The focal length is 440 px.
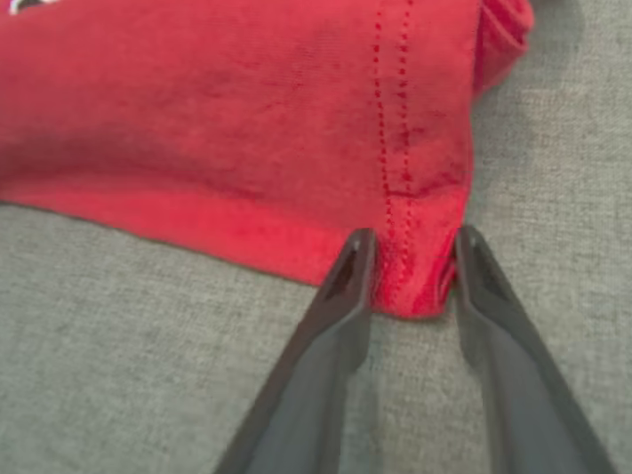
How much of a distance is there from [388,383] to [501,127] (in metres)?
0.07

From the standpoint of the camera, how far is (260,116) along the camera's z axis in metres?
0.10

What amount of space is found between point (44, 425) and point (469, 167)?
0.385 feet

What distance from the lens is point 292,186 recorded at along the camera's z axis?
0.10 meters

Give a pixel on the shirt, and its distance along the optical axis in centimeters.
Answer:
[184, 91], 10.3 centimeters

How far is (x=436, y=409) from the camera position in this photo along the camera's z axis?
86mm

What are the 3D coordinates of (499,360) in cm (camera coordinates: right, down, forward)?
(2.7, 1.9, 6.3)

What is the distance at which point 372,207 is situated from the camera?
96 mm

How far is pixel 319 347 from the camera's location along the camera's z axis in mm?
71

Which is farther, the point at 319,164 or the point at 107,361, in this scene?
the point at 107,361

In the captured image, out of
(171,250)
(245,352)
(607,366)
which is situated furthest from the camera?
(171,250)

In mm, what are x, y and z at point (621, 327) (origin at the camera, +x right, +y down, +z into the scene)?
(60, 18, 79)

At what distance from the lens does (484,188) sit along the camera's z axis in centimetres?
10.3

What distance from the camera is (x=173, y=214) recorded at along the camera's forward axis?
0.405 ft

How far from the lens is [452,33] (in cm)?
7.3

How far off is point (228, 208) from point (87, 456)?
0.06m

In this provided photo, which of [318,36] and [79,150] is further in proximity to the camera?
[79,150]

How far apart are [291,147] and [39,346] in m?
0.09
